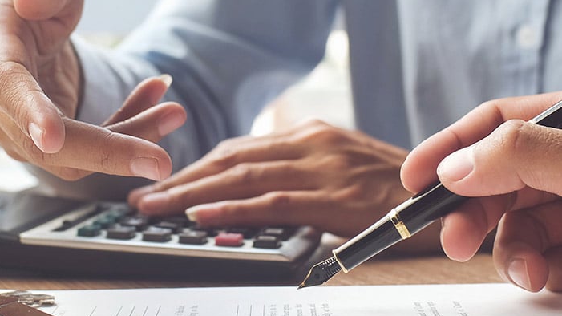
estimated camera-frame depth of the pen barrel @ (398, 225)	42.8 centimetres.
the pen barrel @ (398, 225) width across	1.1 centimetres.
